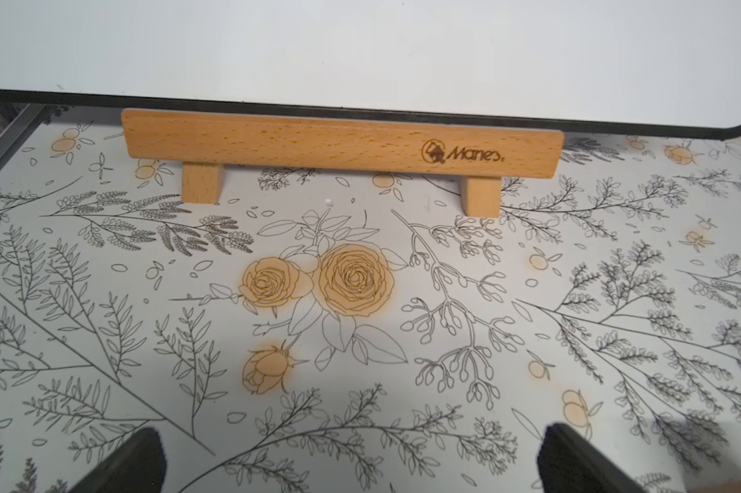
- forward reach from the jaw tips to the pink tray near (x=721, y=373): Not found.
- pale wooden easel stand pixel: (x=342, y=145)
